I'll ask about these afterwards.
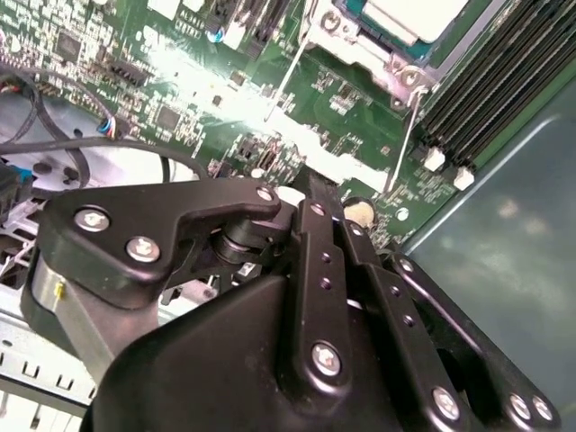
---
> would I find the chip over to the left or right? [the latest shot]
left
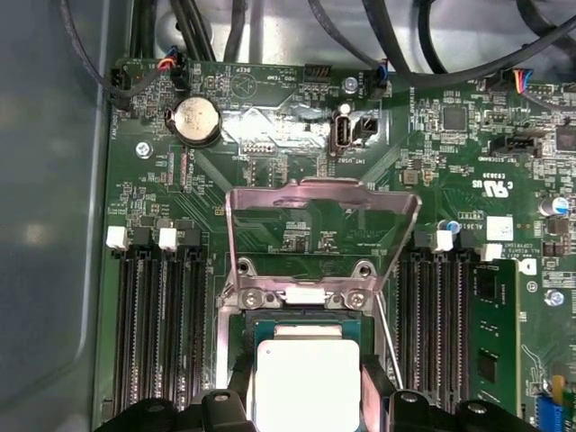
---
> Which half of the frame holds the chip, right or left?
right
